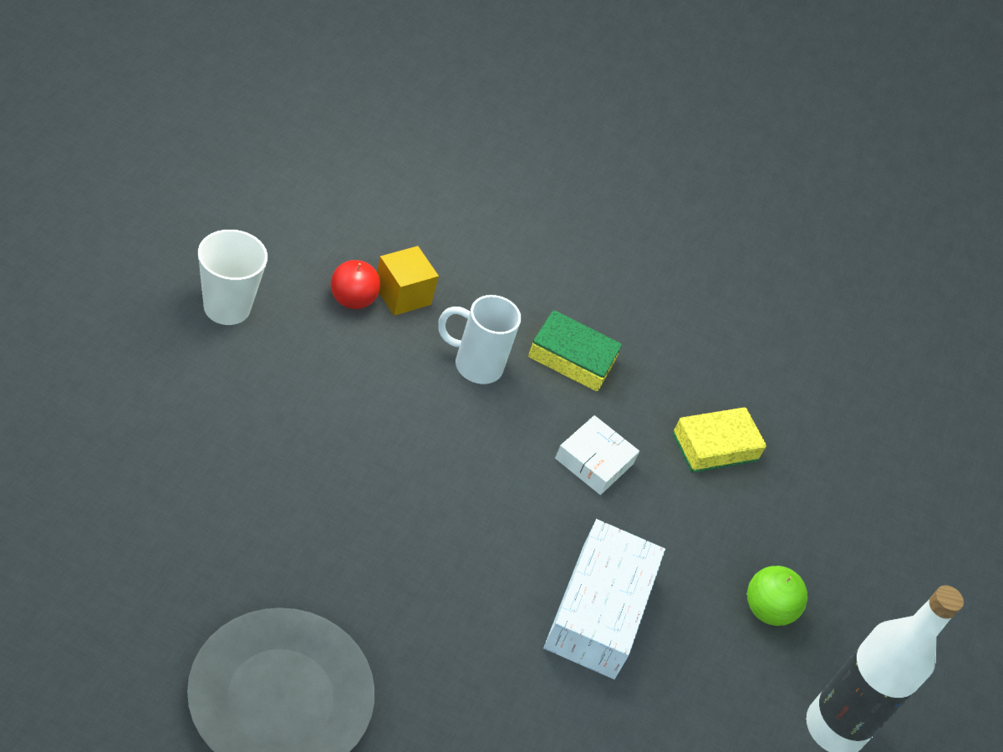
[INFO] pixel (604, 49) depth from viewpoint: 8.1 ft.
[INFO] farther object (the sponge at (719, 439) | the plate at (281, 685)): The sponge.
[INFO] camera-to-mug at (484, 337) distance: 6.1 ft.
